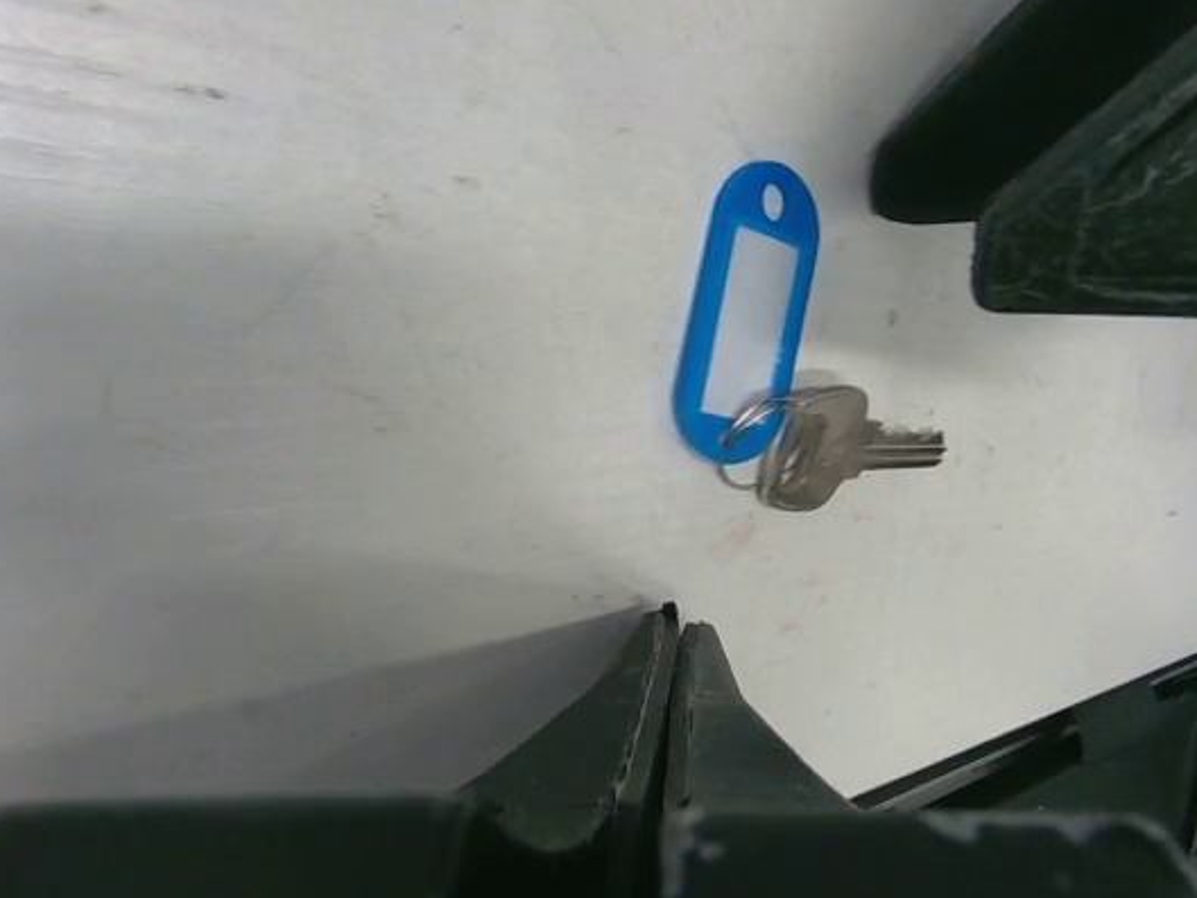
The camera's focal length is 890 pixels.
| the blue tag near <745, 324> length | 4.9 centimeters |
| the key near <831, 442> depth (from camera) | 16.1 centimeters |
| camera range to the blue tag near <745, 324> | 14.6 centimeters |
